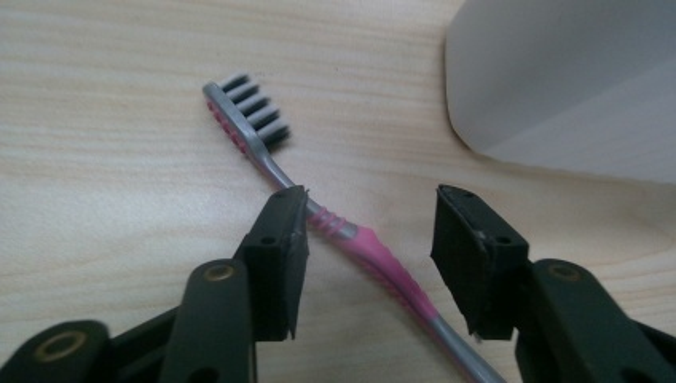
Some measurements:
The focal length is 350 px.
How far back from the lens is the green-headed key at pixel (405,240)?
I'd need a view that shows the green-headed key, and this one doesn't.

Give me the depth of the pink toothbrush at pixel (335,232).
110 mm

